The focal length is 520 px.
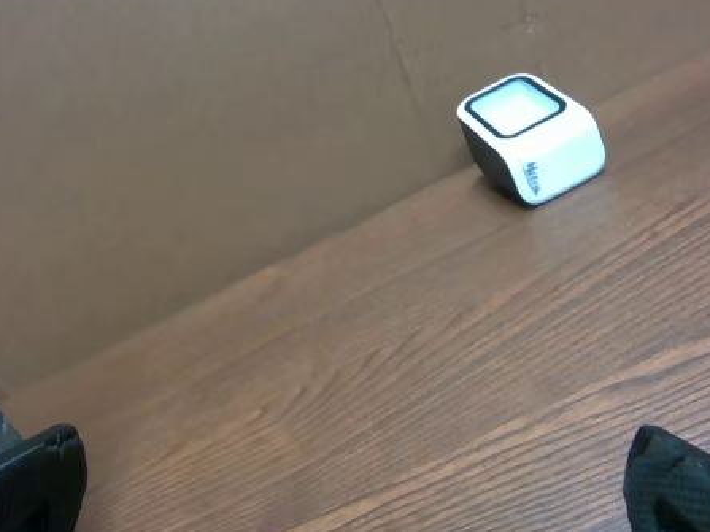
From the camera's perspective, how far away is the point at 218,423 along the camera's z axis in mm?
415

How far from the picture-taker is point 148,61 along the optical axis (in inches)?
21.23

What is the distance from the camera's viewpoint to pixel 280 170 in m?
0.609

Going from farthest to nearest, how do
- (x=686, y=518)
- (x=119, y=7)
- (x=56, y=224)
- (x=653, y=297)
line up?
(x=56, y=224), (x=119, y=7), (x=653, y=297), (x=686, y=518)

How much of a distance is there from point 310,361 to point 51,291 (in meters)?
0.396

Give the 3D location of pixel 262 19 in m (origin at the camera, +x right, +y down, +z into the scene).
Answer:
(-0.097, -0.257, 0.538)

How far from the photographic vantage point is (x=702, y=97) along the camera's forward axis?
0.522 m

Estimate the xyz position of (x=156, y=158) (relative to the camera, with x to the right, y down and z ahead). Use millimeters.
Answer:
(-226, -123, 583)

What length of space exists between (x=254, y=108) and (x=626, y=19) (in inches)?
17.12

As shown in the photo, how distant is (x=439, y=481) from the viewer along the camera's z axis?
0.285 meters

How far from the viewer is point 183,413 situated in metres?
0.448

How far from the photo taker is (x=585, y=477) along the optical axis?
25.3 cm

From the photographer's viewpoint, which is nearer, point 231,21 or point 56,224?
point 231,21

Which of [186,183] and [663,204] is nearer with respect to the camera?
[663,204]

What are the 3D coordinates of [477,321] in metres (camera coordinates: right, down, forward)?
(0.090, 0.041, 0.384)

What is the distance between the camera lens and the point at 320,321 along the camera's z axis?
47.9cm

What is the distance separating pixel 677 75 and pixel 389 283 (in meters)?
0.422

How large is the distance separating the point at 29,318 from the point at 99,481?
0.323 m

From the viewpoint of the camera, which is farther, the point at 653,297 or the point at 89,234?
the point at 89,234

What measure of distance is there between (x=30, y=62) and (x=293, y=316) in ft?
1.240

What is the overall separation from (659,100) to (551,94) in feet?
0.511

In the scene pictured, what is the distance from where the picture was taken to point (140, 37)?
52.9 cm

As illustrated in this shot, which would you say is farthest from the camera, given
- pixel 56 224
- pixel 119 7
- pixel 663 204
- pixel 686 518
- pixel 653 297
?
pixel 56 224
